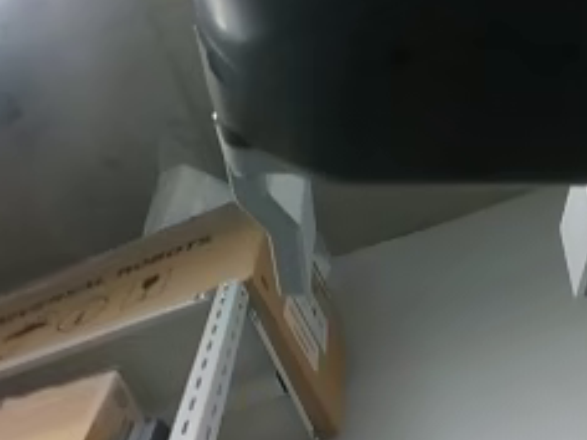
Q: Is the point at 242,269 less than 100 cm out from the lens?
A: no
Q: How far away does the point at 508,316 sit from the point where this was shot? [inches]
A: 68.8 in
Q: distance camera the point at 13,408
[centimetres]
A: 139.1 cm
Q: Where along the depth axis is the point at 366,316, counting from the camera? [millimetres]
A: 2007 mm
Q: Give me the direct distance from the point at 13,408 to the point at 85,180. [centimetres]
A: 107.2 cm
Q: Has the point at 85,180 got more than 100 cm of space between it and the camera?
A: yes
